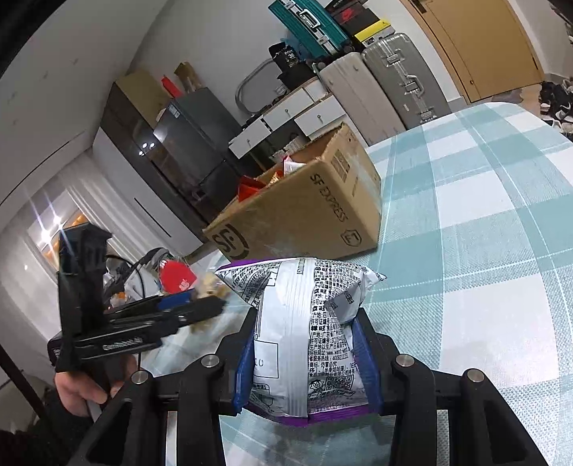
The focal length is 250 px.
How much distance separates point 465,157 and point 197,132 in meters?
2.587

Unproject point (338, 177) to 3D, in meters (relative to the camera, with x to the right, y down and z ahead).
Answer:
(0.047, -0.052, 0.221)

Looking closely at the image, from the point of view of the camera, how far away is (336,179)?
0.712ft

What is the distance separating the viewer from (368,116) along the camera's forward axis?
1644 millimetres

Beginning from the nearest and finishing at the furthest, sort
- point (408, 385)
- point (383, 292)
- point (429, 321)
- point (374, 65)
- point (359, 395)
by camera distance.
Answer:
point (408, 385) < point (359, 395) < point (429, 321) < point (383, 292) < point (374, 65)

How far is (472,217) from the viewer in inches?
7.37

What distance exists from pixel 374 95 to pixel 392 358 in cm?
188.1

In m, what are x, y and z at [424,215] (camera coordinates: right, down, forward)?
(0.151, -0.023, 0.241)

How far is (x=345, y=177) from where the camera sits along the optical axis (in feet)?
0.769

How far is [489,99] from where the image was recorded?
4.529 ft

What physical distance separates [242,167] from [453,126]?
2417mm

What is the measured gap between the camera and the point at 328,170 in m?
0.214

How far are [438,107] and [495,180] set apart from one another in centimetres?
162.6

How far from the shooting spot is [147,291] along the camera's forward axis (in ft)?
3.545

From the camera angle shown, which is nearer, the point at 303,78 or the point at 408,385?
the point at 408,385

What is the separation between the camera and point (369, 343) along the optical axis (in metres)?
0.084

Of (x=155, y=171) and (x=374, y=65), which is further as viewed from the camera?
(x=155, y=171)

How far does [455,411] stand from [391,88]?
1877 mm

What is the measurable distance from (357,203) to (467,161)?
0.189 metres

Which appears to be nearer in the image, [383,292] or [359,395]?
[359,395]

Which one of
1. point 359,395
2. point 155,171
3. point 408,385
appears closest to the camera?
point 408,385

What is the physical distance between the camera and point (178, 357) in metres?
0.369

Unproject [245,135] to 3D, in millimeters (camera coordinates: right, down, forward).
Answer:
(-400, -939, 2215)
